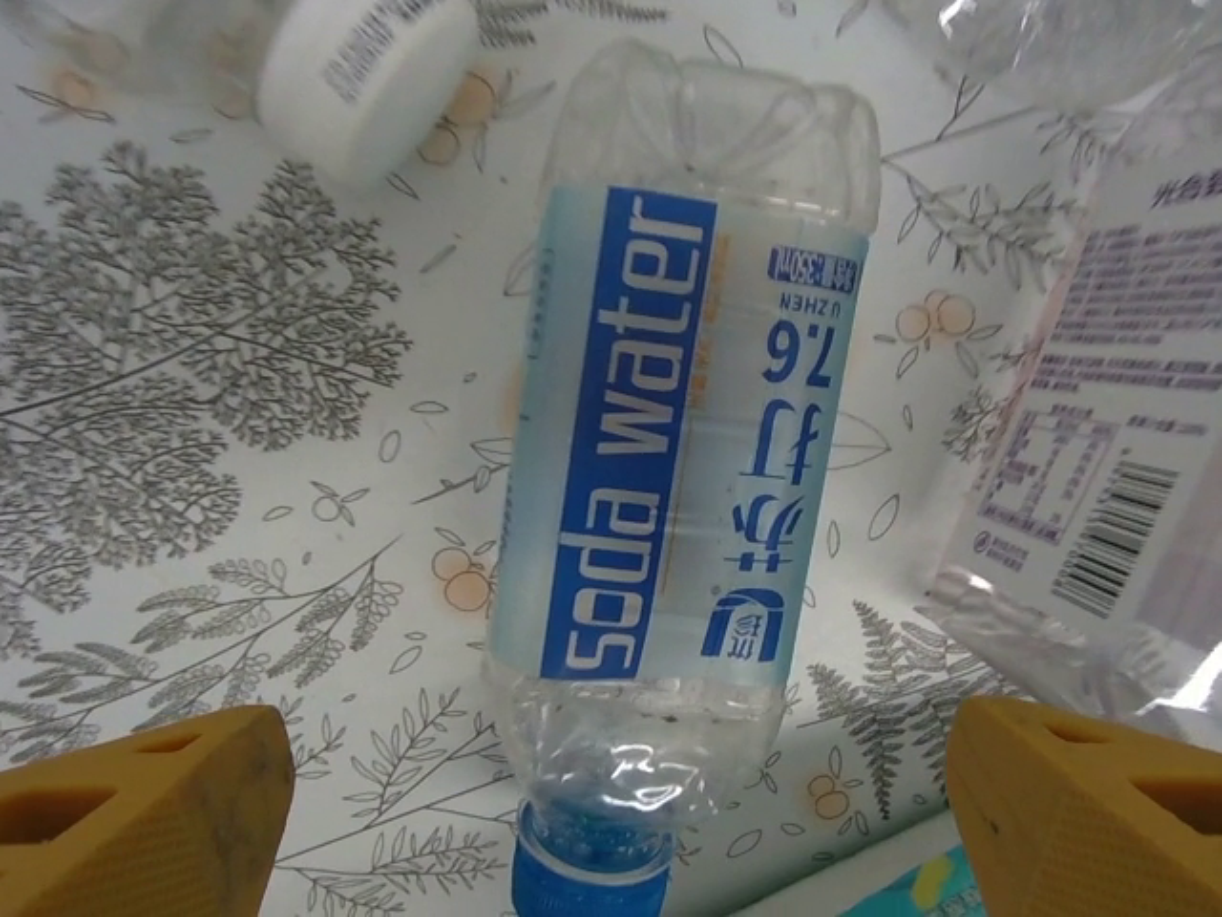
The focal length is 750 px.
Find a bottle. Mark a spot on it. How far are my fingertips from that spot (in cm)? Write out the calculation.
Where the fingertips would meet: pixel (618, 739), depth ≈ 9.3 cm
Bottle: pixel (711, 190), depth ≈ 10.8 cm
Ahead = object depth − fingertip depth = 10.8 − 9.3 = 1.5 cm
Right of the fingertips ≈ 1.4 cm
Down from the fingertips ≈ -7.4 cm
Straight-line distance = √(ahead² + right² + down²) = √(1.5² + 1.4² + (-7.4)²) = 7.7 cm
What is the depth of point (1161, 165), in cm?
15.3
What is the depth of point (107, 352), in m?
0.159
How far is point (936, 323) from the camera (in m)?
0.175
